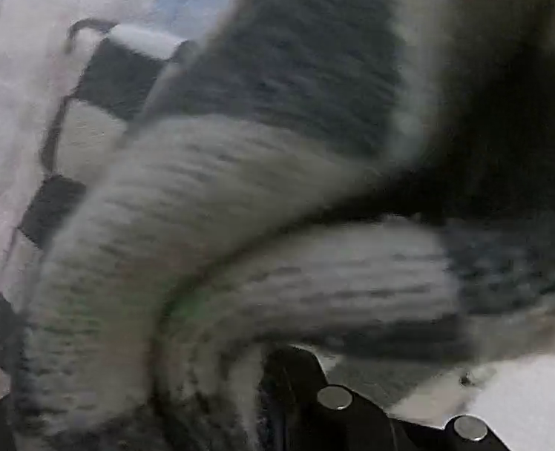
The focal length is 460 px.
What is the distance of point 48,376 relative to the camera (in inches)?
2.25

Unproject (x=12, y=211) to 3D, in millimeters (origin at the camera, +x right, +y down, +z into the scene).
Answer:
(-170, -7, 262)

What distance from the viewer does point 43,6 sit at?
26.4cm

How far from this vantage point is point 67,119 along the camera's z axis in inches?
10.35

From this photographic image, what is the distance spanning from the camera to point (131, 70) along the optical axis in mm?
262

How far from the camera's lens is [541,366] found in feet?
0.867

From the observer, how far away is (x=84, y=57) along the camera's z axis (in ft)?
0.864

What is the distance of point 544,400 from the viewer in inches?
10.39

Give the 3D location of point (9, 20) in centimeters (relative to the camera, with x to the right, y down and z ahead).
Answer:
(-18.8, -14.9, 26.5)

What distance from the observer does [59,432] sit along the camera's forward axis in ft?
0.182

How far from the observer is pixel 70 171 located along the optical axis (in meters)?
0.260

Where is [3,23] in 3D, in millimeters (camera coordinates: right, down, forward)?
(-193, -147, 265)
